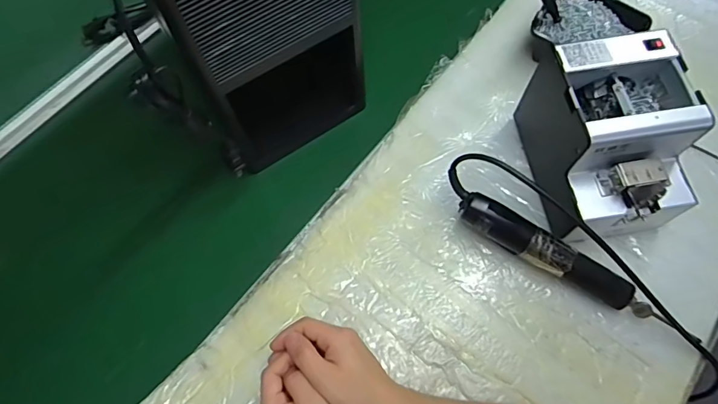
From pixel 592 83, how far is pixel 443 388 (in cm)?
37.2

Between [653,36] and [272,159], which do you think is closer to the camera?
[653,36]

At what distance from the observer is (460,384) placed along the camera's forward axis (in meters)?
0.488

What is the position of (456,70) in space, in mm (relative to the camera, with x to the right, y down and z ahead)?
(139, -188, 657)

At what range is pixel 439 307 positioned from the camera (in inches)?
20.40

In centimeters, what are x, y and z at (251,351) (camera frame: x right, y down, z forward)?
(-11.8, 16.3, 50.5)

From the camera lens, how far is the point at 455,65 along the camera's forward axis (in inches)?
26.00

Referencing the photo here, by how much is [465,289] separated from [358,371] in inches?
6.65

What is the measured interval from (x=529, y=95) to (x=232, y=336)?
44.9 centimetres

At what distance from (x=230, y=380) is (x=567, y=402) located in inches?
13.86

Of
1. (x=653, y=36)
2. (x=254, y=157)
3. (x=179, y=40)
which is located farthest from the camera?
(x=254, y=157)

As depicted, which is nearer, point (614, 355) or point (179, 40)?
point (179, 40)

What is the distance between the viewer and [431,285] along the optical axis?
1.733ft

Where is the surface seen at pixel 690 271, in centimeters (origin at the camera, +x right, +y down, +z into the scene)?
(38.0, 8.0, 52.8)

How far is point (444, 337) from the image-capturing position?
50.6cm

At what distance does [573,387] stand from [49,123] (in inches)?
29.67

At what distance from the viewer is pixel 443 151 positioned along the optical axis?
1.984ft

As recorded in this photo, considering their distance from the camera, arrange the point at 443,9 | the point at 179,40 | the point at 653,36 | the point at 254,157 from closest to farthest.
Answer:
the point at 179,40, the point at 653,36, the point at 254,157, the point at 443,9

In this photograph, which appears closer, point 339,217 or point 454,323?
point 454,323

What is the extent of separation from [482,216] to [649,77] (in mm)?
243

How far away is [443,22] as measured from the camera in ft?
2.317

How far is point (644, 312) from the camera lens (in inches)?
19.48

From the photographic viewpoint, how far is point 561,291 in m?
0.523
